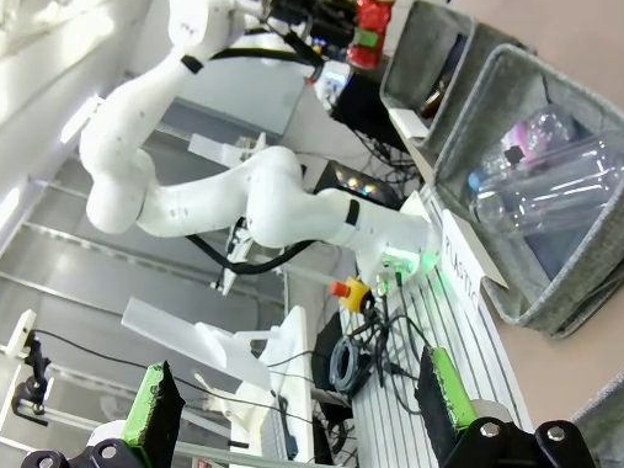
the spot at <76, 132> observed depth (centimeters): 394.5
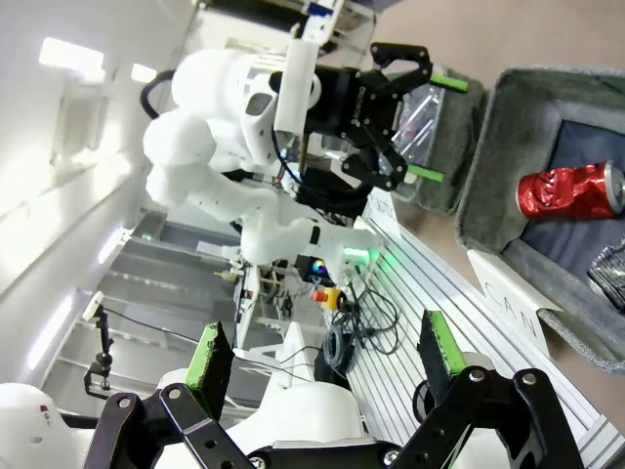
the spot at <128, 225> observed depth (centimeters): 480.2
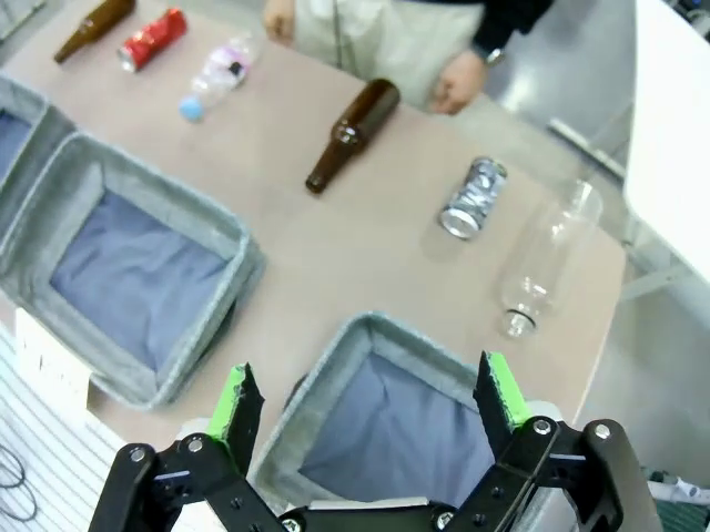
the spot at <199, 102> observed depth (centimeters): 49.7
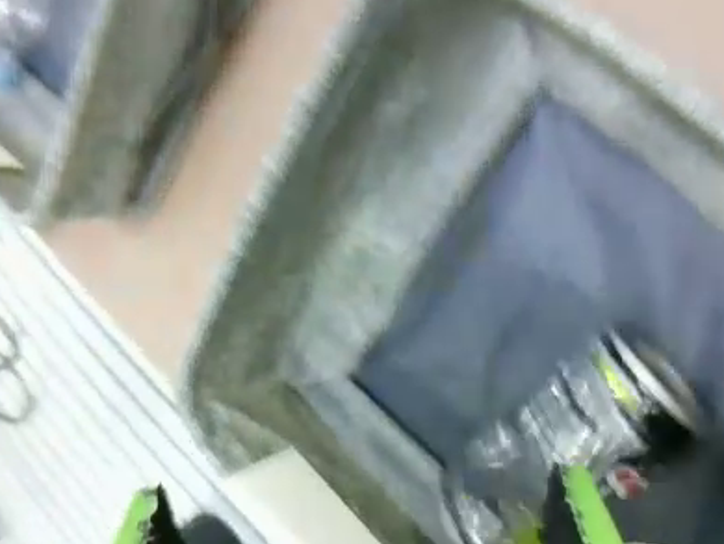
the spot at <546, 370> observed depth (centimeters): 28.0
